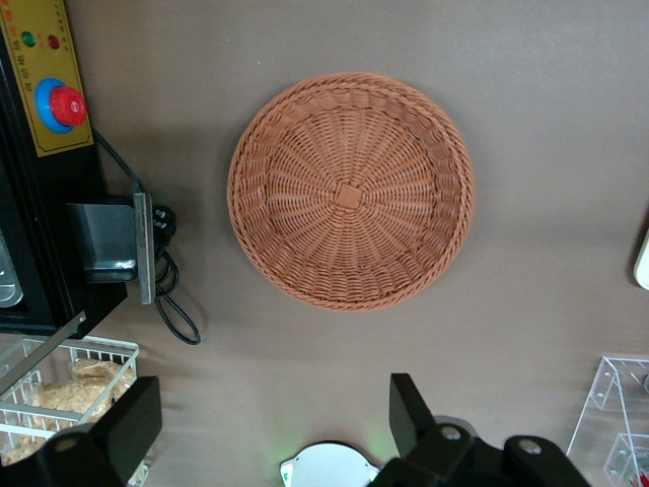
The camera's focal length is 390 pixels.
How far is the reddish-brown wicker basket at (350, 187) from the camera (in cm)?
45.5
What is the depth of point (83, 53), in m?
0.478
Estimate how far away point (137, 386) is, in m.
0.134
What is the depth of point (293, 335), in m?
0.619
